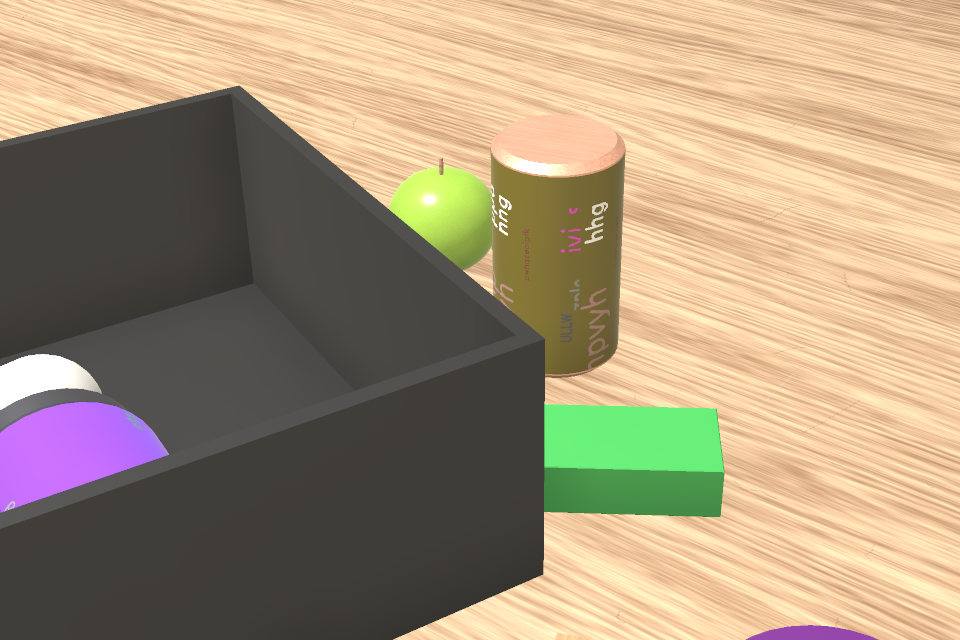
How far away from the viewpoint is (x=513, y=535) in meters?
0.589

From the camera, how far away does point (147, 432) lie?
0.579m

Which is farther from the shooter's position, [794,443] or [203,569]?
[794,443]

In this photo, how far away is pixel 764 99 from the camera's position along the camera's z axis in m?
1.036

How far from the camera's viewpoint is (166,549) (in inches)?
19.55

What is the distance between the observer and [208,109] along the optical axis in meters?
0.754

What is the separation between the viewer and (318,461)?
51.5cm

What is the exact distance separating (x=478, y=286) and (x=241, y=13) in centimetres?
70.7

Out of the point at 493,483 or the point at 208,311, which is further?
the point at 208,311

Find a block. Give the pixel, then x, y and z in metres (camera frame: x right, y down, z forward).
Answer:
(633, 460), at (0.068, 0.063, 0.633)

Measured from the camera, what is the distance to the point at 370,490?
21.06 inches

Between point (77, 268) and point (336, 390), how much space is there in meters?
0.157

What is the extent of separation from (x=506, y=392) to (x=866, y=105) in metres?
0.575

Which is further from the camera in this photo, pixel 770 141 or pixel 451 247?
pixel 770 141

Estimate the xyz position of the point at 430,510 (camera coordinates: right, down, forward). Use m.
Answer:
(-0.019, 0.074, 0.557)

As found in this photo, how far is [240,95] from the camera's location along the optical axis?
29.72 inches

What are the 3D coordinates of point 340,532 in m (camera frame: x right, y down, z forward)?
(-0.053, 0.080, 0.537)

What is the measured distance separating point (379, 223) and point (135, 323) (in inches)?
8.41
